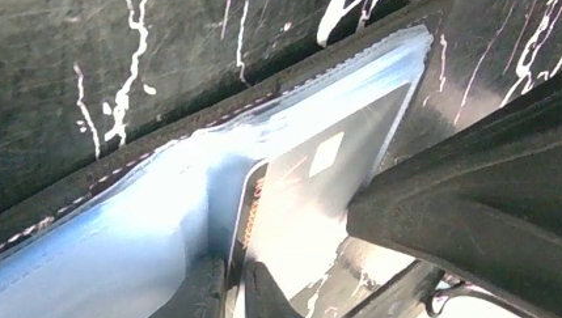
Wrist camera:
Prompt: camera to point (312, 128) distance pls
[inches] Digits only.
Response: 4.9

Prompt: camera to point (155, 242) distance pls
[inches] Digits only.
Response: 4.6

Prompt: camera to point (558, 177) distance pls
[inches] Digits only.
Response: 5.5

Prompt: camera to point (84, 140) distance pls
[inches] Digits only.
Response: 3.7

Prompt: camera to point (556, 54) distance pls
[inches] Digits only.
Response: 11.1

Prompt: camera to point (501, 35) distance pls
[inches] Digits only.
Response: 8.3

